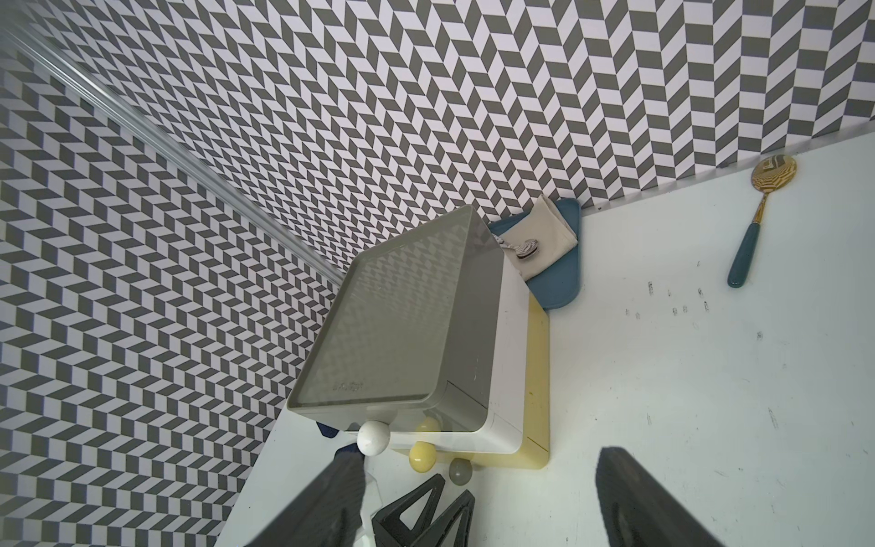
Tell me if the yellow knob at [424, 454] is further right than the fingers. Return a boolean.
false
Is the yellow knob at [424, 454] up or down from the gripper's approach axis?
In the tool frame, pointing straight at the yellow knob at [424, 454] requires the gripper to move down.
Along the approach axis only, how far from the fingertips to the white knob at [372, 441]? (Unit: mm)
Along the tool axis, the white knob at [372, 441] sits beyond the tool tip by 115 millimeters.
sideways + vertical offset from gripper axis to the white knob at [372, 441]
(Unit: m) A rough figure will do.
In the end effector's frame, pointing the fingers straight at the white knob at [372, 441] calls for a shift of 0.08 meters left and 0.14 meters down.
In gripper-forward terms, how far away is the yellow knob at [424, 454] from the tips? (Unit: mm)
The along-axis distance from the fingertips to the yellow knob at [424, 454] works out to 143 millimeters.
